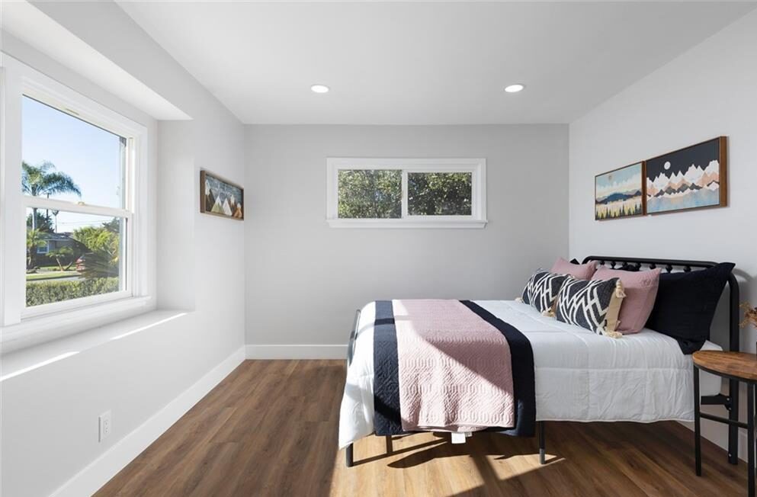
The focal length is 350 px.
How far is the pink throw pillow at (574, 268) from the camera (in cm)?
284.2
